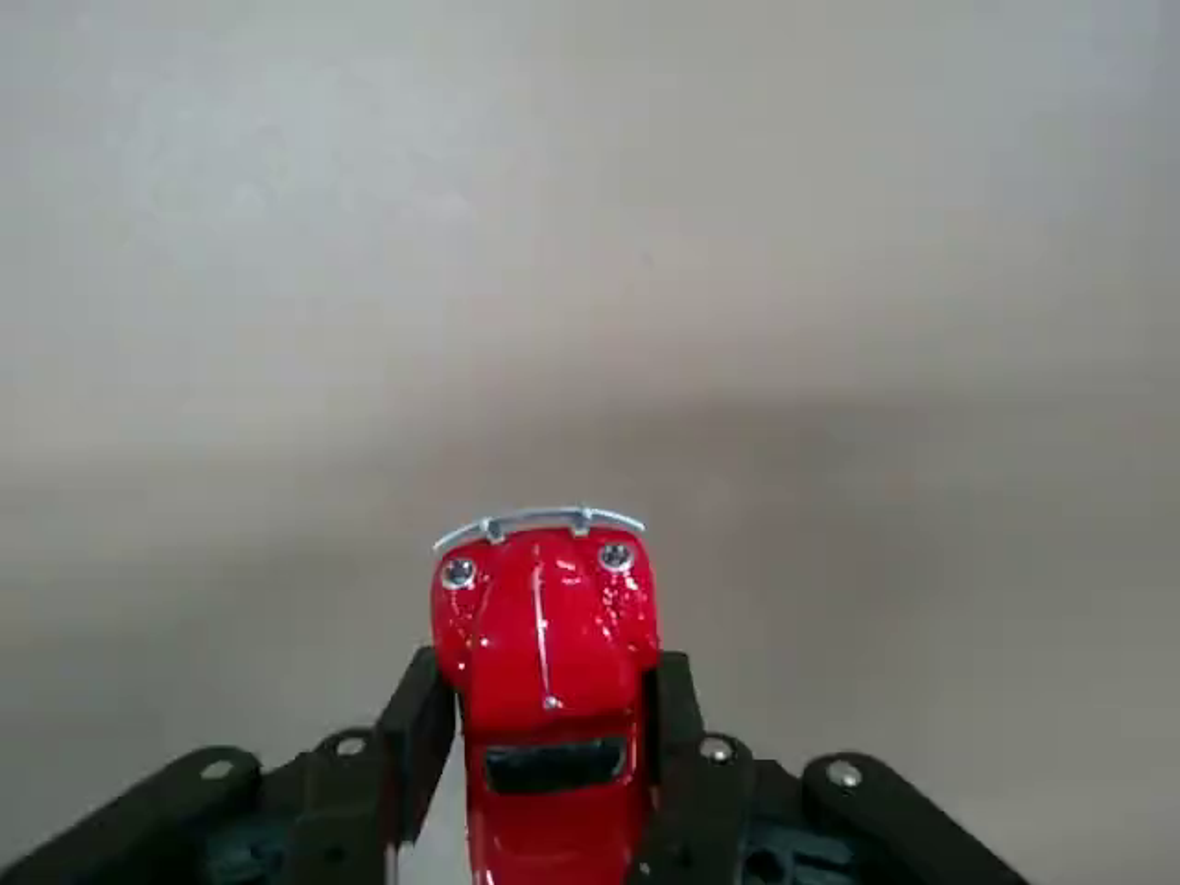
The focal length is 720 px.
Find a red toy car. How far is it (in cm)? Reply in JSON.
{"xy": [542, 594], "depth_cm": 13.4}
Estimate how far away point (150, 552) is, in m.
0.300
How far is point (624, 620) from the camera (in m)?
0.136
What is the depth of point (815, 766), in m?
0.103
